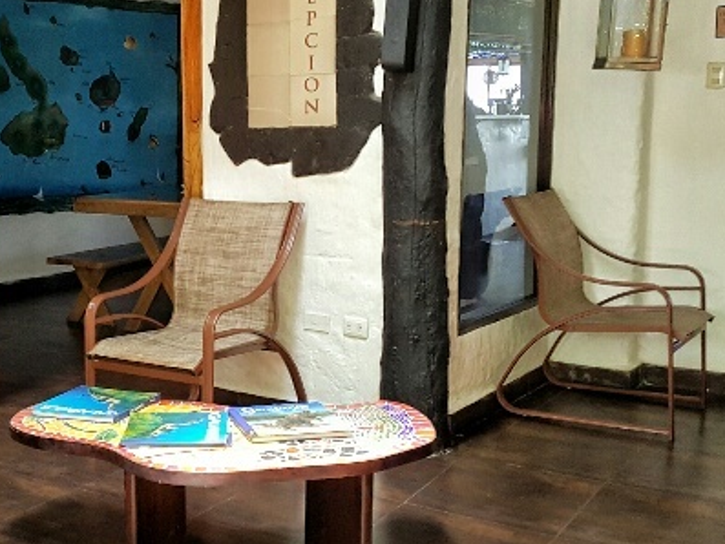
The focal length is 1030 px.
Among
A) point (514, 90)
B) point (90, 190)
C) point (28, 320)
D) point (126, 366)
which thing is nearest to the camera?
point (126, 366)

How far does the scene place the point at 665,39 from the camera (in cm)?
501

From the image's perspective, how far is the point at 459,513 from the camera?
3480 millimetres

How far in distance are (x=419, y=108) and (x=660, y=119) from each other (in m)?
1.63

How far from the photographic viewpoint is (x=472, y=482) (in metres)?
3.77

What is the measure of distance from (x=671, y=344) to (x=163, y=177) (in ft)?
16.7

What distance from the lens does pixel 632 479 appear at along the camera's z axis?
388 centimetres

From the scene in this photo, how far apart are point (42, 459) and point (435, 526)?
152 cm

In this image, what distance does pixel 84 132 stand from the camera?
753 cm

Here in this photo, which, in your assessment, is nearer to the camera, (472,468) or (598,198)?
(472,468)

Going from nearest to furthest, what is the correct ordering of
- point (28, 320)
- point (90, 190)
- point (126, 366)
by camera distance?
point (126, 366) < point (28, 320) < point (90, 190)

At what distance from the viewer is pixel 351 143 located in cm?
413

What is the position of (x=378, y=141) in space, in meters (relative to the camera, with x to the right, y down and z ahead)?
(0.06, -0.51, 4.06)

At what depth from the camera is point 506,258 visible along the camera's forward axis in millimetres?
4882

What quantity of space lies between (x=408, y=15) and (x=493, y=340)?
60.3 inches

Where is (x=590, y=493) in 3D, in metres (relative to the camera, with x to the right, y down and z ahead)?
(0.78, 0.77, 3.72)

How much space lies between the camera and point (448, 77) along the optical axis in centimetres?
405

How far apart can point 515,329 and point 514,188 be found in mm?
649

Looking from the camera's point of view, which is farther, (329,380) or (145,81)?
(145,81)

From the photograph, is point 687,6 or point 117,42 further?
point 117,42

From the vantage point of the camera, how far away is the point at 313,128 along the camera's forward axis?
13.9 ft

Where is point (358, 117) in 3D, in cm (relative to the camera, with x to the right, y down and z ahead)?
(-2, -61, 409)

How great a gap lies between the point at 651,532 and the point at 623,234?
6.37 ft
